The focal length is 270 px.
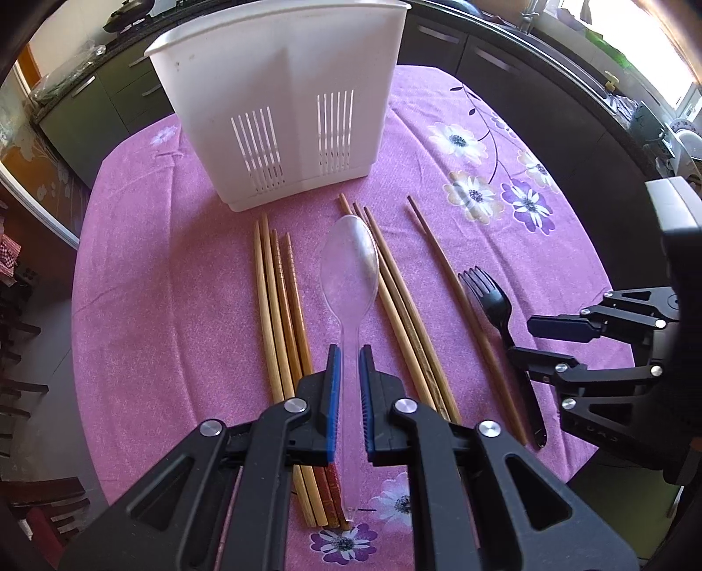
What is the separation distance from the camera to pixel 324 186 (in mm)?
223

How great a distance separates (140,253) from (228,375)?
0.15 metres

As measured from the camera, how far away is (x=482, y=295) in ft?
0.62

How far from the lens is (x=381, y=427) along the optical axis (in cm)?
7.1

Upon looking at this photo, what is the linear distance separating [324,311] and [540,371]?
0.15m

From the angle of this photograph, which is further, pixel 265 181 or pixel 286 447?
pixel 265 181

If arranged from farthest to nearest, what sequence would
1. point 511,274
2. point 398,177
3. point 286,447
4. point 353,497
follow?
point 398,177
point 511,274
point 353,497
point 286,447

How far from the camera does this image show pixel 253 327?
18.0 centimetres

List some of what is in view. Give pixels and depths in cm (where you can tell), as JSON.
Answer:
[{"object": "clear plastic spoon", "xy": [349, 268]}, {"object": "white utensil holder", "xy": [280, 101], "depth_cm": 12.6}]

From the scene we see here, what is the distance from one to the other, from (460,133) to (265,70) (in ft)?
0.82

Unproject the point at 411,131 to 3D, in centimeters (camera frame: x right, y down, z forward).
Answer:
(7.0, -17.3, 25.9)

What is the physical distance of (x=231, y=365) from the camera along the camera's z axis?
17.0cm

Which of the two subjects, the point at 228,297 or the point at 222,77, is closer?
the point at 222,77

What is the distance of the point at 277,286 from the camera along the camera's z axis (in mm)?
189

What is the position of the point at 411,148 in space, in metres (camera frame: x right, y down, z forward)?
(0.065, -0.144, 0.247)

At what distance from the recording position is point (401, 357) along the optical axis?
17.7 centimetres

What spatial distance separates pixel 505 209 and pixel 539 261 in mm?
61

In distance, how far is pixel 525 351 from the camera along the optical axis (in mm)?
146
